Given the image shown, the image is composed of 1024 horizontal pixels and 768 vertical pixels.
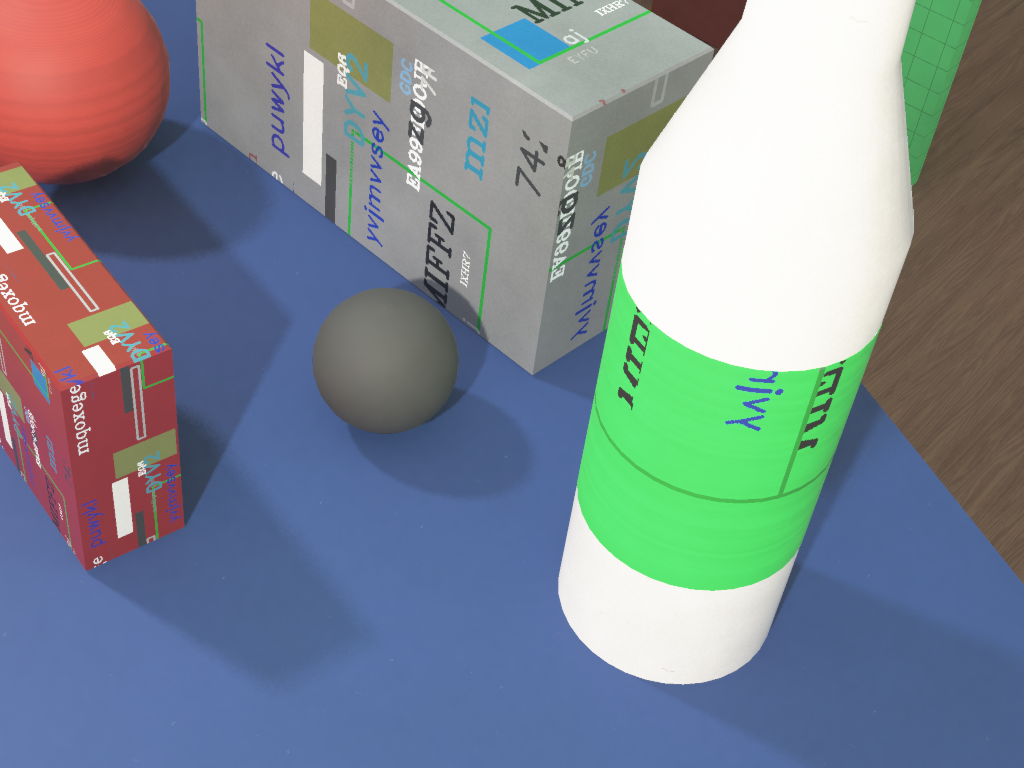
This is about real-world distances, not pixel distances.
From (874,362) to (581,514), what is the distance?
184.2cm

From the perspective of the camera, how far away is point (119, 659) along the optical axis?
1.285 feet

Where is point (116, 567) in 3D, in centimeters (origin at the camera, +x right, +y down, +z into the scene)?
(-10.6, 4.9, 41.2)

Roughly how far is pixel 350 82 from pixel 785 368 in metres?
0.21

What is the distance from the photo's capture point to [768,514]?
359mm

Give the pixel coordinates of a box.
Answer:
[82, 385]

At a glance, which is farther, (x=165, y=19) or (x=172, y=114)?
(x=165, y=19)

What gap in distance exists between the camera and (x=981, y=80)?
2.74 m

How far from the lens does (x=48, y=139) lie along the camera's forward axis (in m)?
0.49

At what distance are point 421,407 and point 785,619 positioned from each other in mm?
118

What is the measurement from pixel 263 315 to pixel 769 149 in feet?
0.76

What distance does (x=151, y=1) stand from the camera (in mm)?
615

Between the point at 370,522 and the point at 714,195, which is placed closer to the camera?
the point at 714,195

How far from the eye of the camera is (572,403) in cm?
47.5

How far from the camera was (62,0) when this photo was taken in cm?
48.4

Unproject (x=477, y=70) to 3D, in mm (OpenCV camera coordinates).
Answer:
(-10, -89, 434)

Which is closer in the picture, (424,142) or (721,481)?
(721,481)

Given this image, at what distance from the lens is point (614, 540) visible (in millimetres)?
378
